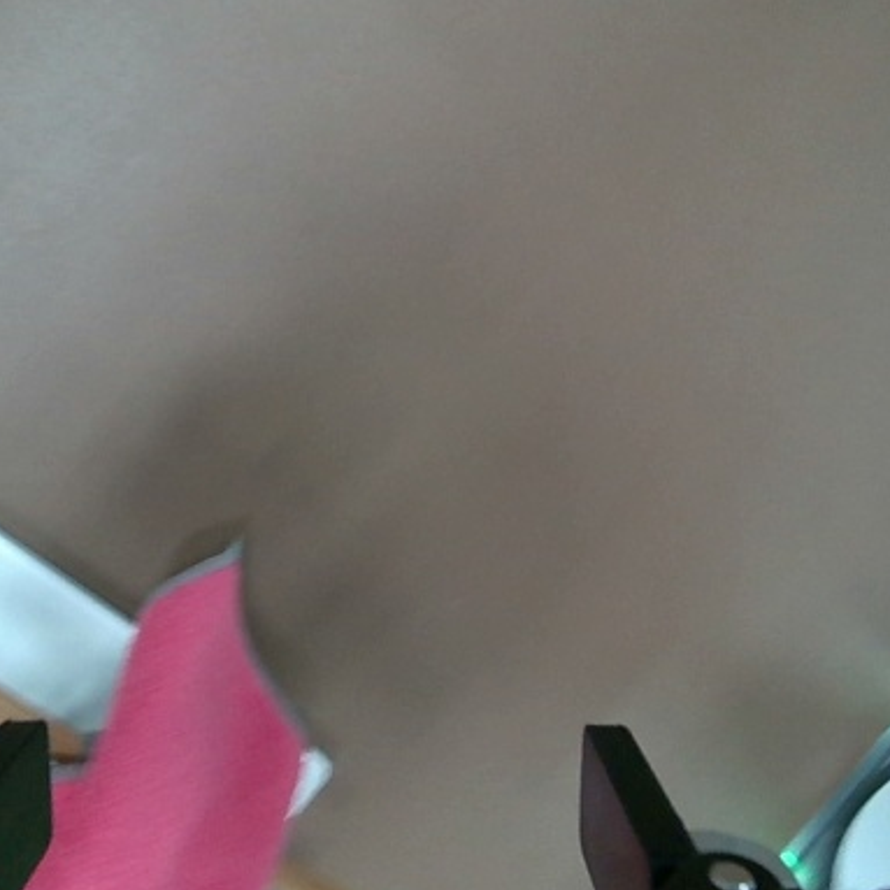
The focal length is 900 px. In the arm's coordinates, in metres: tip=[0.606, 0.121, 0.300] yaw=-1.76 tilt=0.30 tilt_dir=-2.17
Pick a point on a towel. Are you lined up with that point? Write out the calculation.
Towel: pixel (173, 821)
Spot straight below the gripper: (193, 407)
Offset right in the picture ≈ -0.026 m
Offset up in the picture ≈ -0.140 m
Picture right, in the arm's axes = (cos(yaw), sin(yaw)) = (cos(-1.76), sin(-1.76)) = (-0.188, -0.982)
Picture up, in the arm's axes = (-sin(yaw), cos(yaw)) = (0.982, -0.188)
Move = offset right · picture right + offset up · picture up = -0.026 · (-0.188, -0.982) + (-0.140) · (0.982, -0.188) = (-0.133, 0.052) m
Target = tip + move = (0.606, 0.121) + (-0.133, 0.052) = (0.473, 0.173) m
Length of the move = √((-0.133)² + 0.052²) = 0.143 m
Lined up (within 0.02 m)? 0.143 ≥ 0.02, so no
